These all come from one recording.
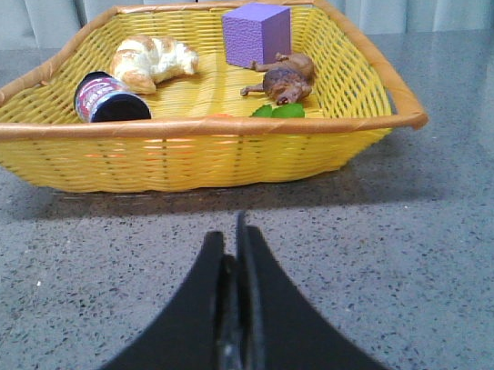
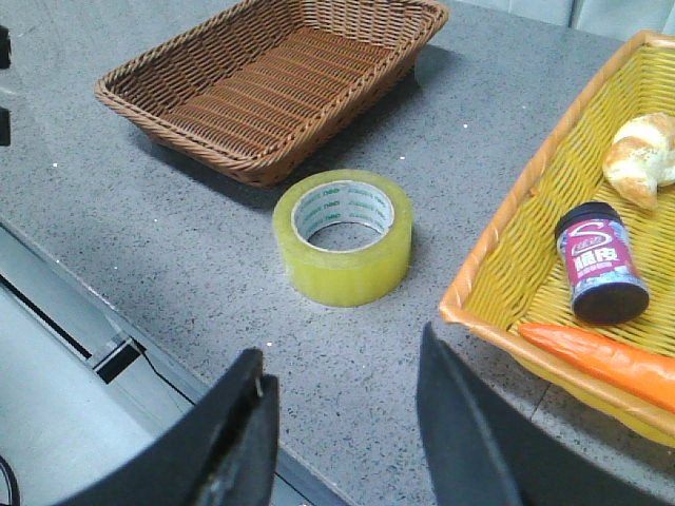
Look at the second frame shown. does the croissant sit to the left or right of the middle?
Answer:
right
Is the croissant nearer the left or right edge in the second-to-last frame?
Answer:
left
